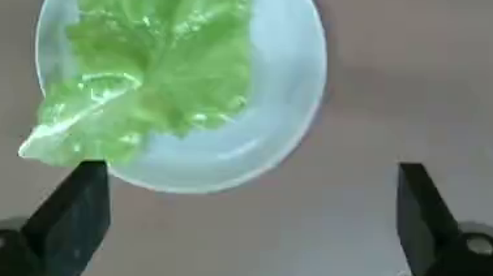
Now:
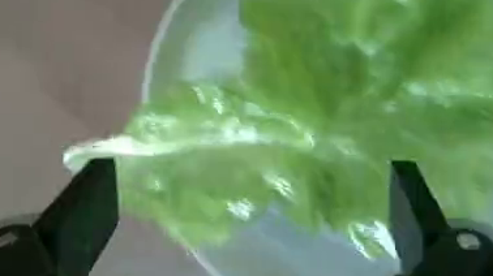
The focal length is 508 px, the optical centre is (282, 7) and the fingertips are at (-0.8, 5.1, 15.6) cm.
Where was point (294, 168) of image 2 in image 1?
[147, 102]
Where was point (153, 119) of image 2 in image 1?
[51, 108]
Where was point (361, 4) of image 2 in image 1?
[124, 0]
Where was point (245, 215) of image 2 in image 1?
[135, 141]
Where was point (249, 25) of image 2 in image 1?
[72, 38]
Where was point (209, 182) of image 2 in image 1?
[104, 132]
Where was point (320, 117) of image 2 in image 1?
[136, 66]
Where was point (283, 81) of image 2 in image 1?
[99, 58]
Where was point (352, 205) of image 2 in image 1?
[190, 108]
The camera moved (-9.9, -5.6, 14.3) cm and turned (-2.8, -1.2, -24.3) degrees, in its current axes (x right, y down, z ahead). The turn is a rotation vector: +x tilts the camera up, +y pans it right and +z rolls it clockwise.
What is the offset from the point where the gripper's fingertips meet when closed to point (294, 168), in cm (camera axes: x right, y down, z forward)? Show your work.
Same point in image 1: (147, 102)
Lens distortion: small
Corrected for the turn = (147, 102) rotated by (2.8, 1.2, 24.3) degrees = (137, 16)
Disparity in x = 137 - 294 = -157 px
Pixels from centre = 137 - 282 = -145 px
Depth = (focal length · move right - pixels from centre · move ahead) / disparity = (508 · (-9.9) - (-145) · 14.3) / (-157) = (-5029.2 - (-2073.5)) / (-157) = -2955.7 / (-157) = 18.8 cm
Right of the camera = (x - centre x) · depth / focal length = (294 - 282) · 18.8 / 508 = 0.4 cm
Down from the camera = (y - centre y) · depth / focal length = (168 - 7) · 18.8 / 508 = 6.0 cm
From the fingertips = (right, down, depth) - fingertips = (0.4, 6.0, 18.8) - (-0.8, 5.1, 15.6) = (1.2, 0.9, 3.2) cm
Would closing now pinch that exact spot? no
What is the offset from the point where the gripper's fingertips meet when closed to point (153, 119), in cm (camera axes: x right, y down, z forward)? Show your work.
Same point in image 1: (51, 108)
Lens distortion: small
Corrected for the turn = (51, 108) rotated by (2.8, 1.2, 24.3) degrees = (49, -18)
Disparity in y = -18 - 119 = -137 px
Pixels from centre = -18 - 7 = -25 px
Depth = (focal length · move down - pixels from centre · move ahead) / disparity = (508 · (-5.6) - (-25) · 14.3) / (-137) = (-2844.8 - (-357.5)) / (-137) = -2487.3 / (-137) = 18.2 cm
Right of the camera = (x - centre x) · depth / focal length = (153 - 282) · 18.2 / 508 = -4.6 cm
Down from the camera = (y - centre y) · depth / focal length = (119 - 7) · 18.2 / 508 = 4.0 cm
From the fingertips = (right, down, depth) - fingertips = (-4.6, 4.0, 18.2) - (-0.8, 5.1, 15.6) = (-3.8, -1.1, 2.6) cm
Would closing now pinch that exact spot? no
